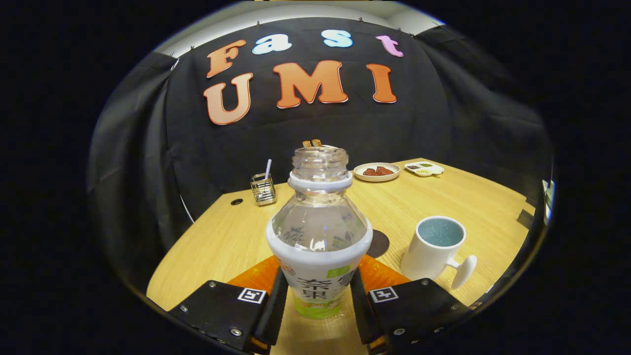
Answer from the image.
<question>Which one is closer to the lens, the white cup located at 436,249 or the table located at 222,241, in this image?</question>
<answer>The white cup.</answer>
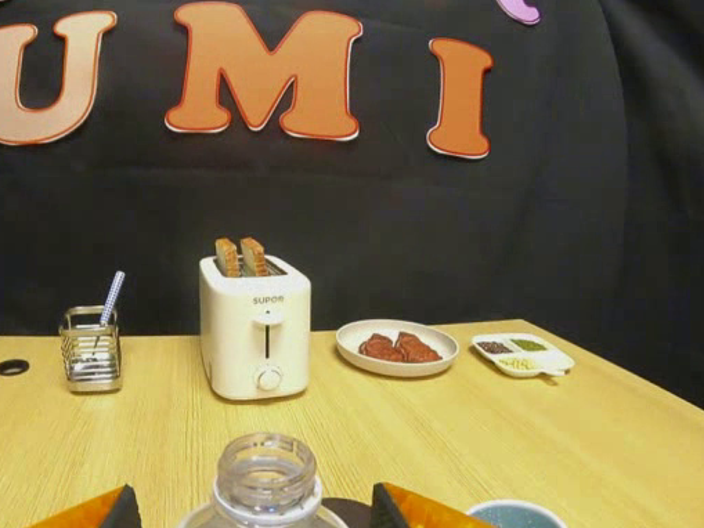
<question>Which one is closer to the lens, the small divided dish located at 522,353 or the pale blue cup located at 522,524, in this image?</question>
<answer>The pale blue cup.</answer>
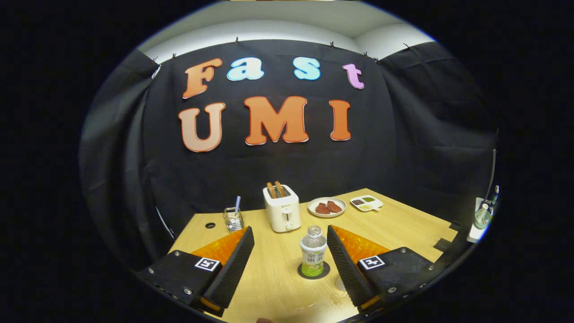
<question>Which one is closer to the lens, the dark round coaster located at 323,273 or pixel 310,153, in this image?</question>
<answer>The dark round coaster located at 323,273.</answer>
